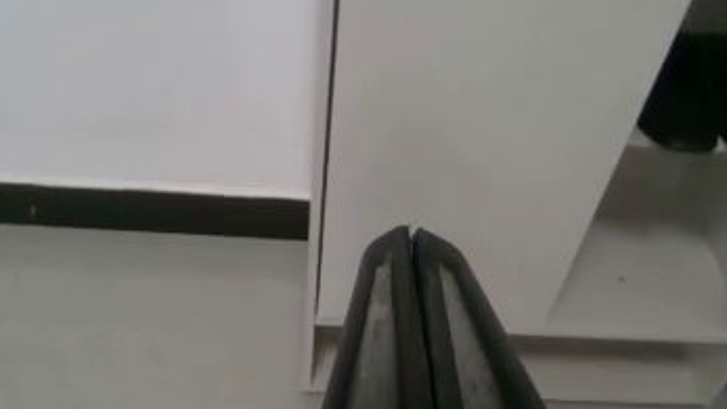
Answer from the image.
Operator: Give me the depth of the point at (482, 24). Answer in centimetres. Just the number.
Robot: 54.7
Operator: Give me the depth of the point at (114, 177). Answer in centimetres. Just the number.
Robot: 100.9
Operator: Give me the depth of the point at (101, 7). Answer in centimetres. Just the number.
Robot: 85.0
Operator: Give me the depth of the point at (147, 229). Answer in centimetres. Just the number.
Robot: 105.8
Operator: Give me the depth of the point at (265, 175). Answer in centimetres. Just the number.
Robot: 101.5
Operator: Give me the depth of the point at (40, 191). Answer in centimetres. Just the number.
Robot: 101.1
